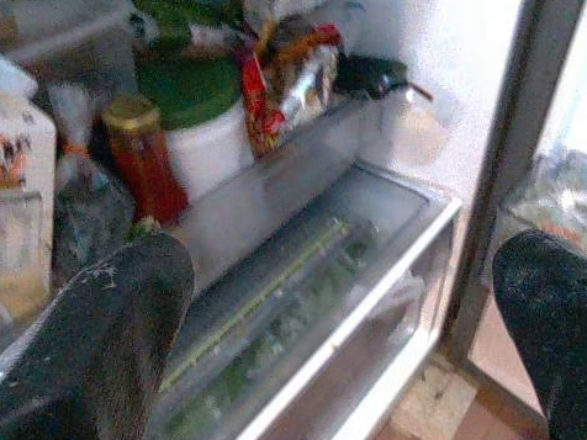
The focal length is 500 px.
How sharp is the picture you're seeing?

It is blurry and grainy, so fine details are hard to make out.

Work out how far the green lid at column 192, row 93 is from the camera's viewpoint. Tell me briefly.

0.397 metres or so.

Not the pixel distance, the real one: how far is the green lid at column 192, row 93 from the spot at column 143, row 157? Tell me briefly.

Best guess: 0.070 metres.

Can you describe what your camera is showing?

It shows the inside of an open fridge, with a tub, a bottle of something red, a carton and bagged items on a shelf above a clear-fronted drawer, and two dark gripper fingers in the foreground.

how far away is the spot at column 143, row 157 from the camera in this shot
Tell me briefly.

0.361 metres or so.

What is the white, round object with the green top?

It is a white tub with a green lid.

